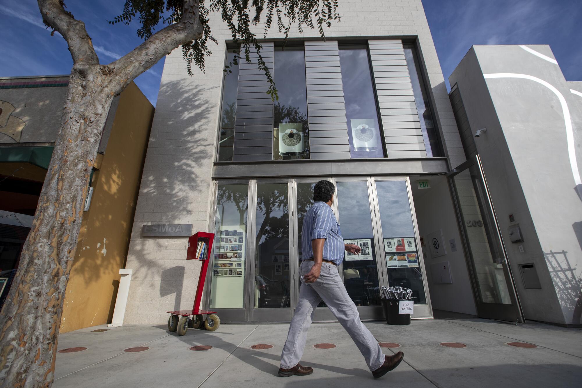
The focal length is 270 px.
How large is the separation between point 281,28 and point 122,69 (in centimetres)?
568

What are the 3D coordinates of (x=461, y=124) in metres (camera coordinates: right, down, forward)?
(3.73, -1.53, 5.91)

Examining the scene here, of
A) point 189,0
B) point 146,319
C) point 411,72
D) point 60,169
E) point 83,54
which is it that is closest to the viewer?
point 60,169

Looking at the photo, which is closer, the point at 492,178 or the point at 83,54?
the point at 83,54

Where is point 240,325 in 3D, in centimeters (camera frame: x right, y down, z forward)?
(-86, 223, 459)

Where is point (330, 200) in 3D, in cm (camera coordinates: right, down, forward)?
(37, 6, 254)

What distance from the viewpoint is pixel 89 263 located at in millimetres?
4371

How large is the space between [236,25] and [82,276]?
6912mm

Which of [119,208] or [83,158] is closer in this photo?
[83,158]

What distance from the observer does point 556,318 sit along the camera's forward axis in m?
3.90

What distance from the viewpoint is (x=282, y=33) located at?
7.09 metres

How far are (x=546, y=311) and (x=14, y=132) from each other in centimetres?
911

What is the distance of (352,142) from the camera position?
20.0 ft

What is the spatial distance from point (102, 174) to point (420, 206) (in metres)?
7.24

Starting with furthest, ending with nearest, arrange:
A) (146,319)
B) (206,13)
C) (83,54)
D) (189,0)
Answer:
(206,13), (146,319), (189,0), (83,54)

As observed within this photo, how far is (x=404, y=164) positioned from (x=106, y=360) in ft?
18.6

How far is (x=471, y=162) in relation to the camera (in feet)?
16.4

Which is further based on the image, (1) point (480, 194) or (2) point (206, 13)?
(2) point (206, 13)

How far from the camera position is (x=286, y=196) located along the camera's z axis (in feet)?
18.2

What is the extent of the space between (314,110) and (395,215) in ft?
9.82

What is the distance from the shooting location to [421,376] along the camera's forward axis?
1.94 metres

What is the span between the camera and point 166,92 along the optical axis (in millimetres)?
6457

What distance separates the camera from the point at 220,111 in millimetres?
6441
